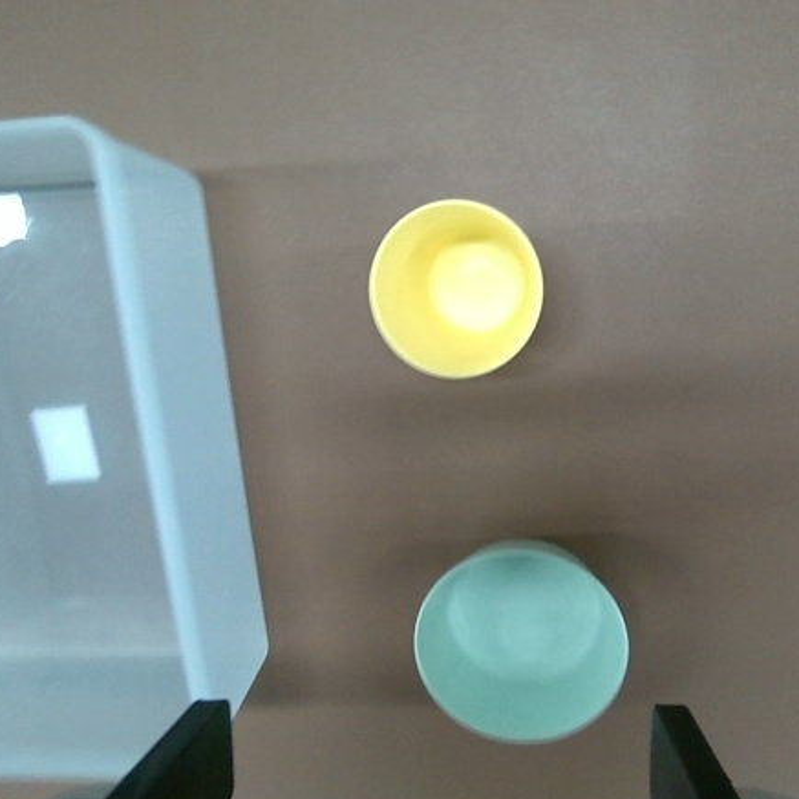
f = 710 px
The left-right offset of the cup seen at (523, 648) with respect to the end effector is 3.1cm right.
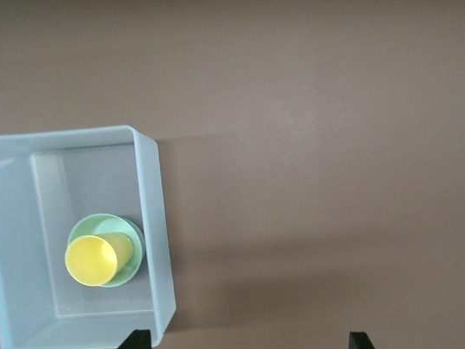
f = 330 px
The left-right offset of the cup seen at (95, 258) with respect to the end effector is 25.7cm left.
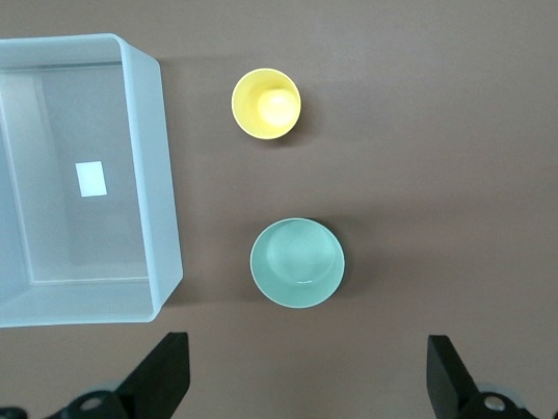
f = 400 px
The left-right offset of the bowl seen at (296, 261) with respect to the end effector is 4.5cm left.
